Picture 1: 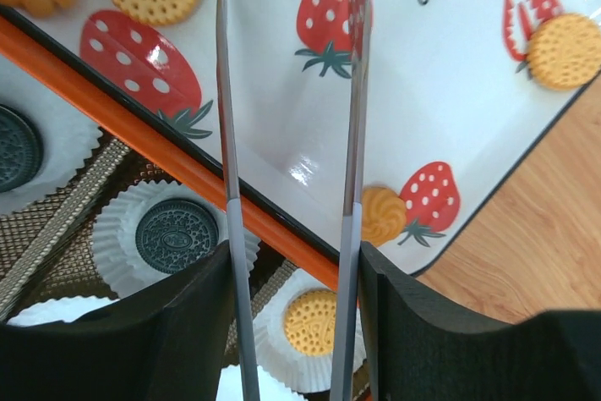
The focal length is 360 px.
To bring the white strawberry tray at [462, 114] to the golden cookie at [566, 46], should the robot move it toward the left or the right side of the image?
Right
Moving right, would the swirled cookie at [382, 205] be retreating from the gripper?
Yes
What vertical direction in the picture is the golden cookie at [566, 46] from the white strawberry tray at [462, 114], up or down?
Up
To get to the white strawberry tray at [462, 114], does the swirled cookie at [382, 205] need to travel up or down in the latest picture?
Up
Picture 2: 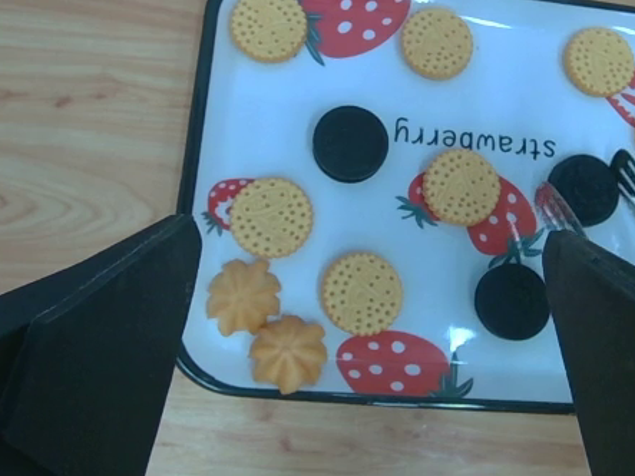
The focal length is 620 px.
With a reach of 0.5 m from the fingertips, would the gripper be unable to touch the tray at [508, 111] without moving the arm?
No
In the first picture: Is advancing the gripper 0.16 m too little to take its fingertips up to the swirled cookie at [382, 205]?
No
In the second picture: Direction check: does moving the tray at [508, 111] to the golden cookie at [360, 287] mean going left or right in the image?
Left
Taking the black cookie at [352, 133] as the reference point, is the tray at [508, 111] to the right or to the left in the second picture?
Right
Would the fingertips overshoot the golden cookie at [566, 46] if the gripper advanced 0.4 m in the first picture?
Yes
